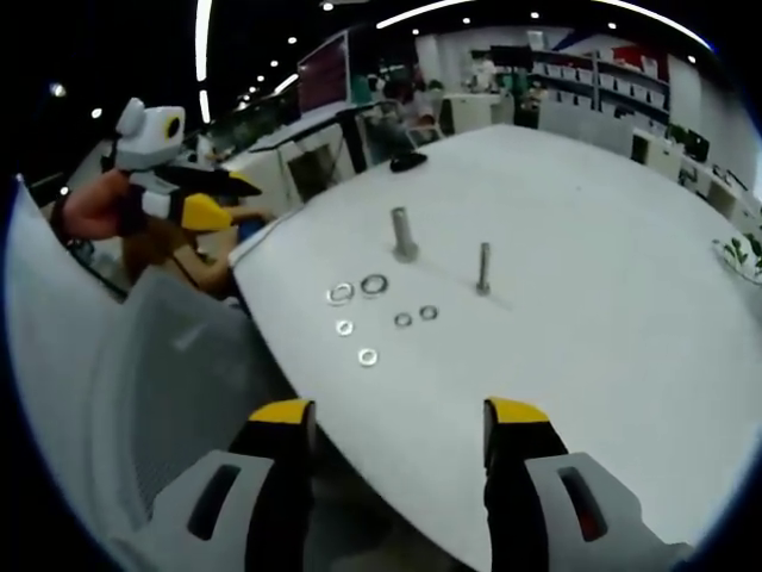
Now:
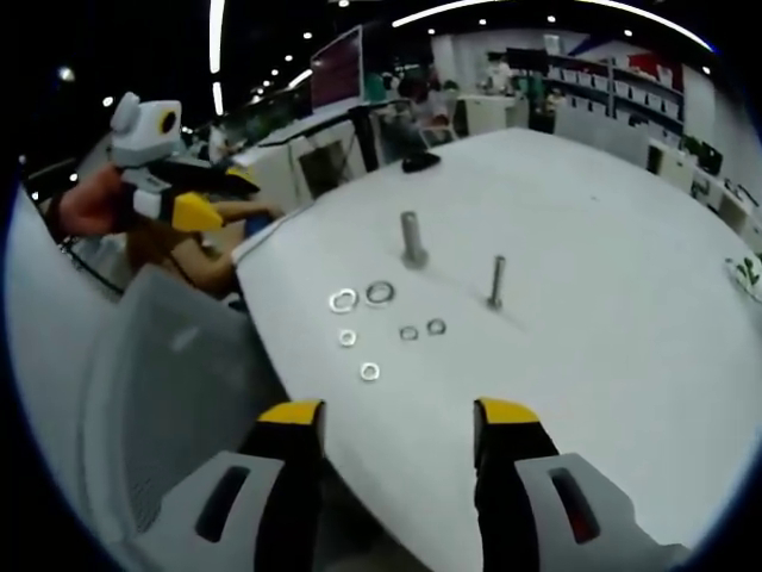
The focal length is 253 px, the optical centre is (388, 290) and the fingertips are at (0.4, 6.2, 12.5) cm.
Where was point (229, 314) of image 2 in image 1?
[229, 313]
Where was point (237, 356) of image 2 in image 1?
[237, 355]
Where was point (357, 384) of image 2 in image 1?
[356, 369]
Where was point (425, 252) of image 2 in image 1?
[416, 245]
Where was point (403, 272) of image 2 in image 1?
[395, 265]
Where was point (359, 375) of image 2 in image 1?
[358, 361]
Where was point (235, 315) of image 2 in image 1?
[235, 314]
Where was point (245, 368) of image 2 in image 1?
[246, 366]
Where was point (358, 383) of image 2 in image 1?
[358, 368]
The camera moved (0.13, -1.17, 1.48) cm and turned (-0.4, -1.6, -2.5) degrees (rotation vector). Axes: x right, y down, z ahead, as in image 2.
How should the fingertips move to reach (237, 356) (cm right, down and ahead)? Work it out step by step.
Same point in image 1: (237, 355)
Lens distortion: too large to triangulate
Estimated depth ≈ 23.8 cm
Right of the camera ≈ -16.8 cm
Down from the camera ≈ 7.4 cm
From the fingertips = (right, down, depth) - fingertips = (-16.8, 7.4, 23.8) - (0.4, 6.2, 12.5) = (-17.2, 1.2, 11.3) cm
Between the fingers? no
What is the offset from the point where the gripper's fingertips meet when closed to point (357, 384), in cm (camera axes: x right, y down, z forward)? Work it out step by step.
Same point in image 1: (356, 369)
Lens distortion: too large to triangulate
Estimated depth ≈ 21.5 cm
Right of the camera ≈ -2.8 cm
Down from the camera ≈ 8.4 cm
From the fingertips = (right, down, depth) - fingertips = (-2.8, 8.4, 21.5) - (0.4, 6.2, 12.5) = (-3.2, 2.2, 9.0) cm
Between the fingers? no
